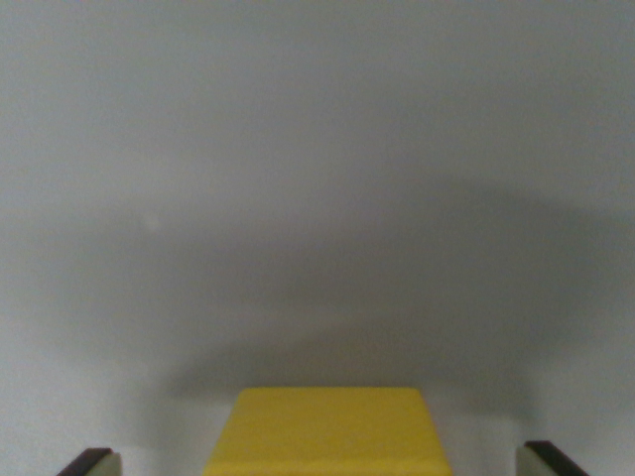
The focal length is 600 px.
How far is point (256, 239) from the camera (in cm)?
14.6
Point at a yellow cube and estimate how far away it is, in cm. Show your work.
Position in the image: (283, 431)
Edges: (222, 431), (435, 431)
Apparent span = 435 - 222 = 213 px
Real span ≈ 4.2 cm
Depth = focal length * real span / apparent span = 600 * 4.2 / 213 = 11.8 cm
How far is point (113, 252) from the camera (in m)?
0.147
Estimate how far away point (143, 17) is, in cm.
14.3
